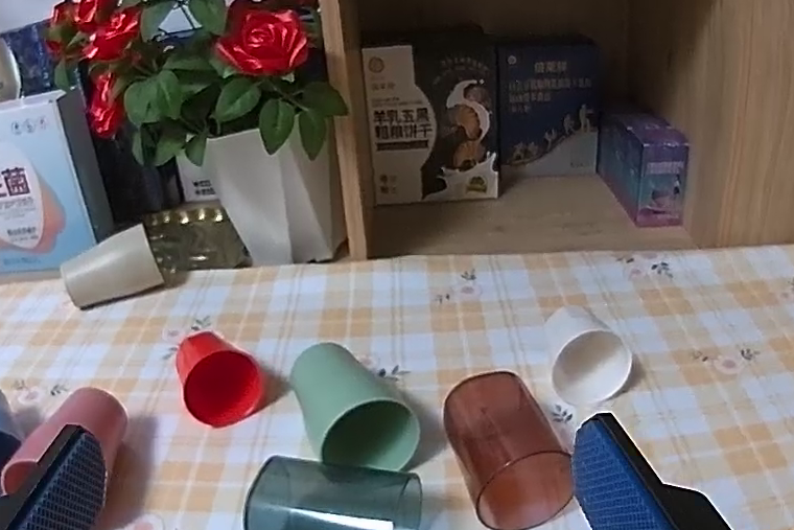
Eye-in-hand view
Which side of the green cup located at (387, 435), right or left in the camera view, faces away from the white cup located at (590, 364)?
Left.

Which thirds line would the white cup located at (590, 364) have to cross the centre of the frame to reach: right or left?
Left.

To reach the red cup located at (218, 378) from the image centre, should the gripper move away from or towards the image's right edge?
Away from.

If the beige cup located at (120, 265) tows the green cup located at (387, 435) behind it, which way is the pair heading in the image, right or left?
Left.

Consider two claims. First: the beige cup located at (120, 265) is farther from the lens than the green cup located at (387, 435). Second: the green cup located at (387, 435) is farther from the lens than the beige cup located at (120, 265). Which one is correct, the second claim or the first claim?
The first claim.

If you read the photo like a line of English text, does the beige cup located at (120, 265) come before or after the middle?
Before.

